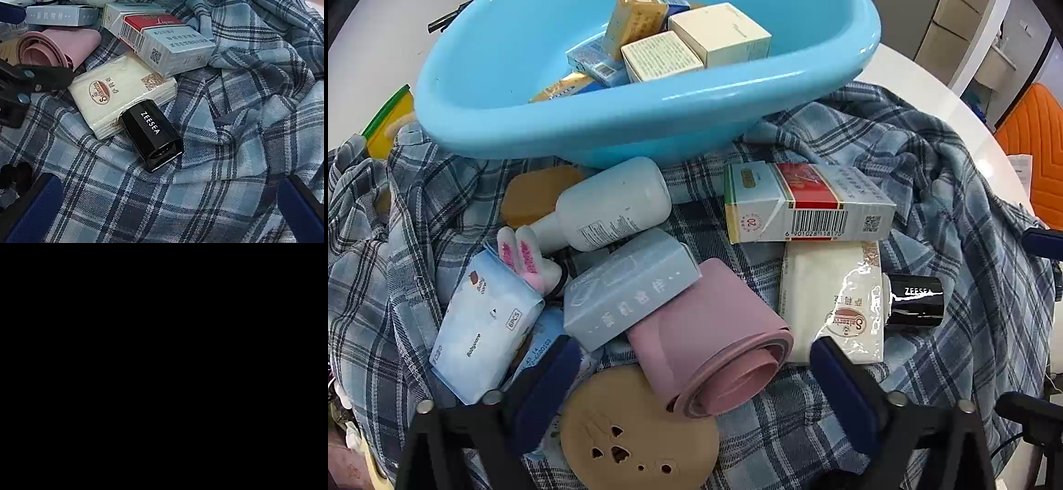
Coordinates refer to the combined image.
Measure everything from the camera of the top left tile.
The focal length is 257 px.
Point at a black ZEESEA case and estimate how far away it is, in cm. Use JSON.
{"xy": [151, 136], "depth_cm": 16.6}
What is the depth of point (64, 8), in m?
0.22
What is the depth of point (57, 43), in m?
0.20
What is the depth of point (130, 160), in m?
0.18
